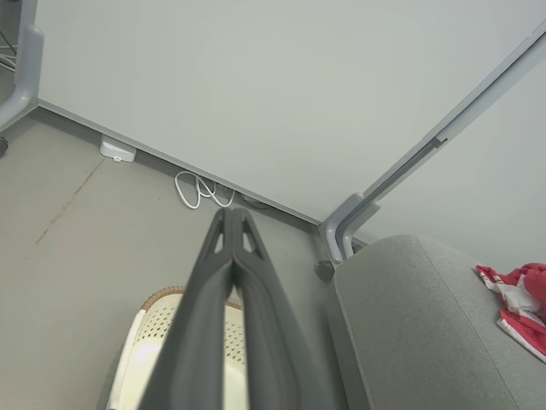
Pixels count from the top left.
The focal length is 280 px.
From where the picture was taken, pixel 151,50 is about 57.2 centimeters away.
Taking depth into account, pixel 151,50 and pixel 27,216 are 43.2 centimeters apart.
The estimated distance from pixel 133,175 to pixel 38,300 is 39.5 centimeters.
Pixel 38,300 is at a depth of 41.4 centimeters.
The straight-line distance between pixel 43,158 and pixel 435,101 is 97.7 centimeters.
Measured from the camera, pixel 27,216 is 48.6 centimeters away.
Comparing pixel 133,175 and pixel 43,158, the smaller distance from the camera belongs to pixel 43,158.
